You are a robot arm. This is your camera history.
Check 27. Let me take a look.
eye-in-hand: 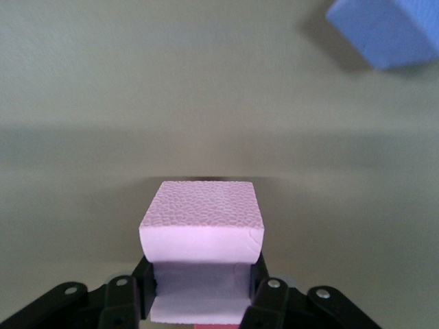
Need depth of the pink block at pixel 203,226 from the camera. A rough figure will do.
12 cm.
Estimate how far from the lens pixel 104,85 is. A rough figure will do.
19 cm.
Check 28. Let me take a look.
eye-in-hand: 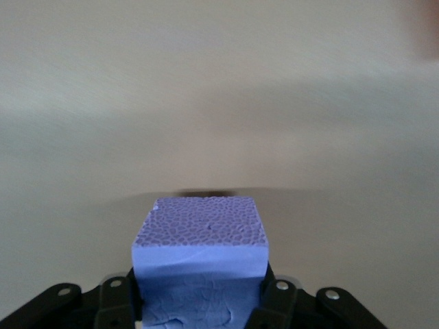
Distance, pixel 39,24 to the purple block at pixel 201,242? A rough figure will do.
16 cm.
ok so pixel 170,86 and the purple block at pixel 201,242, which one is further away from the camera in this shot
Pixel 170,86.
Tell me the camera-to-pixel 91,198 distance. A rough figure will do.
18 cm.
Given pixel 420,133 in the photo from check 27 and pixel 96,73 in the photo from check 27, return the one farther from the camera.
Pixel 420,133 in the photo from check 27.
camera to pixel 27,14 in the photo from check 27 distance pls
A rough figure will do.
17 cm.
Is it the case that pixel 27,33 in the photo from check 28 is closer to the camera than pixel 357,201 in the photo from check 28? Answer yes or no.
Yes.
